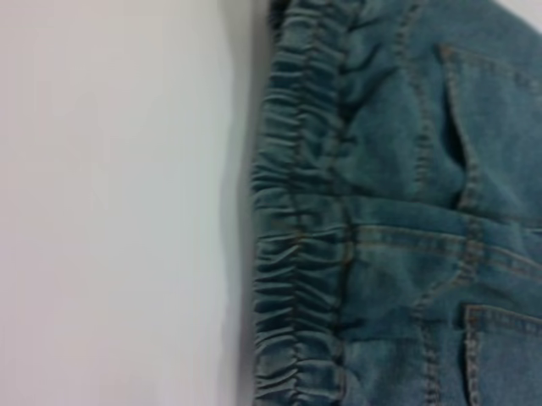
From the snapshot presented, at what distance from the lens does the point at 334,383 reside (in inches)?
9.05

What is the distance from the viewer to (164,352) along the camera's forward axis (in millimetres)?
202

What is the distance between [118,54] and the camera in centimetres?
21.3

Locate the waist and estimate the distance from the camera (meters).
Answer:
(292,255), 0.232 meters

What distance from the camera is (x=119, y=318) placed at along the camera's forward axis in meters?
0.195

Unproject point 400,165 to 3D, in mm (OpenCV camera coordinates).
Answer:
(72, -22, 275)

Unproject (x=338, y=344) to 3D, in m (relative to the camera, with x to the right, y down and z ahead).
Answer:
(0.034, 0.064, 0.239)

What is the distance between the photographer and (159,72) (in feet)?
0.727

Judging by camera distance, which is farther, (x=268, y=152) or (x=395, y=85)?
(x=395, y=85)

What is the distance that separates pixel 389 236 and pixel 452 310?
0.205ft

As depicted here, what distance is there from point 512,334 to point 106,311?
24.0cm

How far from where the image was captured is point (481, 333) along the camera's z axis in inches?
11.56

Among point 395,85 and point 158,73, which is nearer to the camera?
point 158,73

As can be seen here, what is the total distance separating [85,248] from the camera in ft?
0.631

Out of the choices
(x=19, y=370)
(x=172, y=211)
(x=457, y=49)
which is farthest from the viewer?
(x=457, y=49)

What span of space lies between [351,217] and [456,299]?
0.274 feet

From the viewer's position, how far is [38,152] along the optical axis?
0.620ft

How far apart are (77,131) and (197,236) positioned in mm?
63
